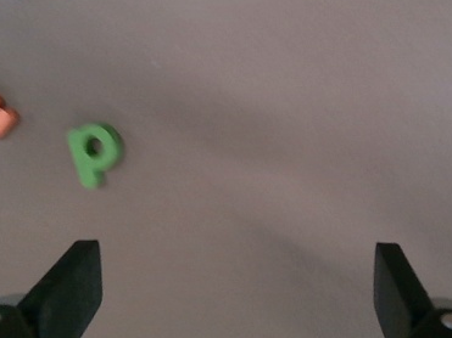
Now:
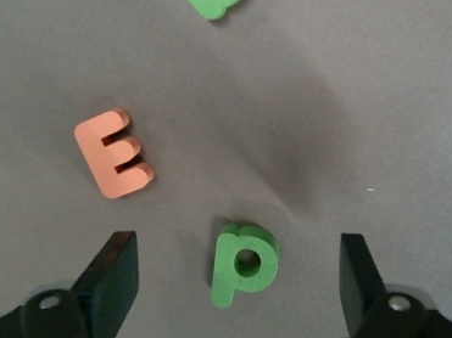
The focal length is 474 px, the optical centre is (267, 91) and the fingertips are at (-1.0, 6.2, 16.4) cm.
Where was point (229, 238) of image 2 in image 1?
[75, 134]
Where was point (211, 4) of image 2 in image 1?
out of view
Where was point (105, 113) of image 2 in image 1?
out of view
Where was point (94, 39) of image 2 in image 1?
out of view
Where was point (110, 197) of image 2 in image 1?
out of view
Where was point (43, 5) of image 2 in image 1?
out of view
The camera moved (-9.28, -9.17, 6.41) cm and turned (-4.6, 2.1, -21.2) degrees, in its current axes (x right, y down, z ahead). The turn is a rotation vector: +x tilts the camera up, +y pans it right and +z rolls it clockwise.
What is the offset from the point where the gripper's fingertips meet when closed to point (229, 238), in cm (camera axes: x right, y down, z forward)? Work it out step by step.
In image 1: (75, 134)
Lens distortion: small
Corrected for the turn = (75, 134) rotated by (4.6, -2.1, 21.2) degrees = (59, 20)
Disparity in y = 20 − 238 = -218 px
Pixels from centre = 20 − 91 = -71 px
Depth = (focal length × move down − pixels from centre × move ahead) / disparity = (474 × (-9.17) − (-71) × 6.41) / (-218) = (-4346.58 − (-455.11)) / (-218) = -3891.47 / (-218) = 17.9 cm
Right of the camera = (x − centre x) × depth / focal length = (229 − 267) × 17.9 / 474 = -1.4 cm
Down from the camera = (y − centre y) × depth / focal length = (238 − 91) × 17.9 / 474 = 5.6 cm
Offset = (right, down, depth) − fingertips = (-1.4, 5.6, 17.9) − (-1.0, 6.2, 16.4) = (-0.4, -0.6, 1.5) cm
Would the fingertips close on that exact spot? no
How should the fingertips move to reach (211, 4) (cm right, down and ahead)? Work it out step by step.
In image 1: out of view, so can't triangulate
Depth by eye ≈ 16.5 cm
Right of the camera = (x − centre x) × depth / focal length = (211 − 267) × 16.5 / 474 = -1.9 cm
Down from the camera = (y − centre y) × depth / focal length = (4 − 91) × 16.5 / 474 = -3.0 cm
Offset = (right, down, depth) − fingertips = (-1.9, -3.0, 16.5) − (-1.0, 6.2, 16.4) = (-0.9, -9.2, 0.1) cm
Would the fingertips close on that exact spot? no
